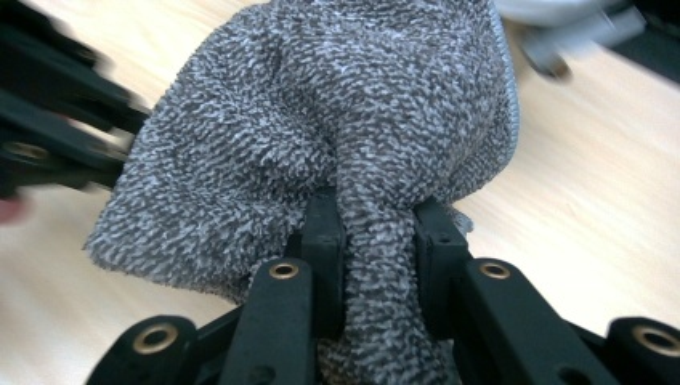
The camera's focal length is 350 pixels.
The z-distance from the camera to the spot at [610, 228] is 26.9 centimeters.
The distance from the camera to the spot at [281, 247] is 8.9 centimeters.
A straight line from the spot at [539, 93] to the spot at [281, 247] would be 35.0 centimeters long.
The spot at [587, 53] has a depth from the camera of 39.5 centimeters.
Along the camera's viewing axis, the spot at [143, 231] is 8.6 centimeters out.
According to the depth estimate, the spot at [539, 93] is 34.3 centimeters from the camera.
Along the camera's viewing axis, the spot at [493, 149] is 10.2 centimeters out.
